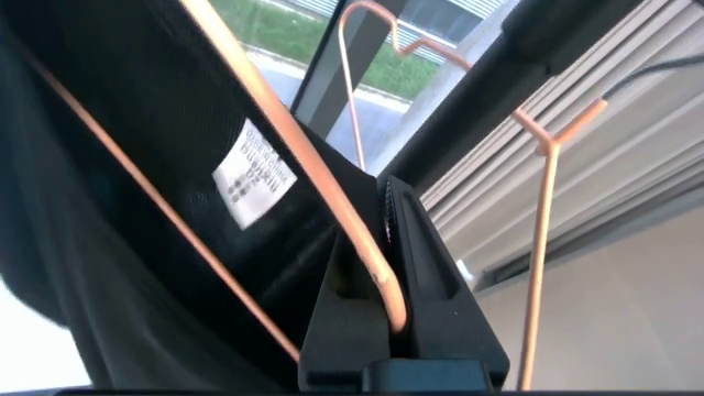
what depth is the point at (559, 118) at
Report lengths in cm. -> 92.9 cm, roughly.
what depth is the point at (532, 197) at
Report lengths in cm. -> 121.4 cm, roughly.
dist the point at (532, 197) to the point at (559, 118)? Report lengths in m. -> I'd say 0.362 m.
